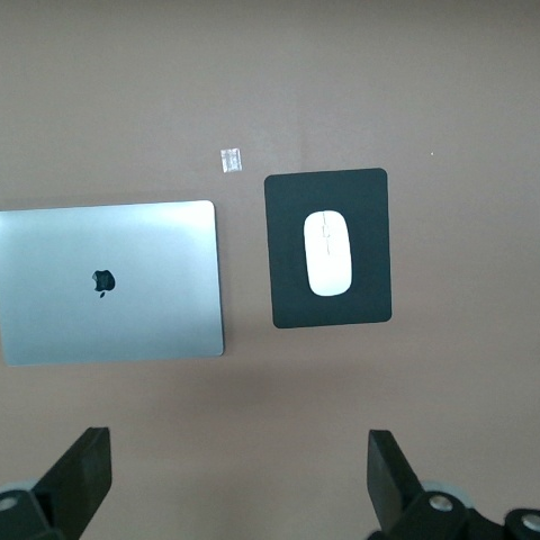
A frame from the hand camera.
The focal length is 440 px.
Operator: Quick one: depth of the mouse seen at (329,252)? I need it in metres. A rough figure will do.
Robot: 0.57 metres or so.
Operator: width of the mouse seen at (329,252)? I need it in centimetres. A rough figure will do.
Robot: My estimate is 6 centimetres.
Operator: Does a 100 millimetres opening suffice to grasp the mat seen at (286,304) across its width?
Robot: no
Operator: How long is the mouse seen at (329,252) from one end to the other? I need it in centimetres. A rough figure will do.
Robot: I'd put the mouse seen at (329,252) at 11 centimetres.
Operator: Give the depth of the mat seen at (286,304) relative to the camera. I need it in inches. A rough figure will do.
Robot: Roughly 24 inches.
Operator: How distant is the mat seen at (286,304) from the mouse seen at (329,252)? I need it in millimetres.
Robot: I get 92 millimetres.
